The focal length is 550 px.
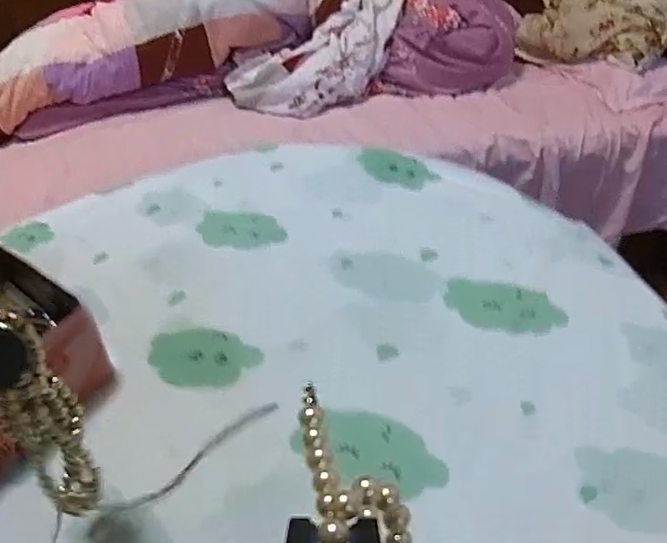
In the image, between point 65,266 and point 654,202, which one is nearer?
point 65,266

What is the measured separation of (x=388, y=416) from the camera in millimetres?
242

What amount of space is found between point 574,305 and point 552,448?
102 millimetres

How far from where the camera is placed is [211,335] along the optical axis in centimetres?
29.7

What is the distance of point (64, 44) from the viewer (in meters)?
1.086

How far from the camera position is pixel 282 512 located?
20.6cm

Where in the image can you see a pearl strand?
[335,504]

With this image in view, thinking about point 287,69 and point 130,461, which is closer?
point 130,461

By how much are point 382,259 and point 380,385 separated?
10.3 cm

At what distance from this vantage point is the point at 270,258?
34.9 centimetres

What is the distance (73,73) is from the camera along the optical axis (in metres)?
1.076

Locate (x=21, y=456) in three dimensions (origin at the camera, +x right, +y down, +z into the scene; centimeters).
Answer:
(-15.9, 8.6, 23.4)

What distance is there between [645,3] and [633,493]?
1456 millimetres

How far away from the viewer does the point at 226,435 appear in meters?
0.240

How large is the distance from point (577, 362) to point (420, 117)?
821mm

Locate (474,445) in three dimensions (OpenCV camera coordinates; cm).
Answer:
(6.2, 7.4, 22.4)

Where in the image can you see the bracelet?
(55, 427)

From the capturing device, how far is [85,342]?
0.259 metres

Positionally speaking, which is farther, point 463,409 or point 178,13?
point 178,13
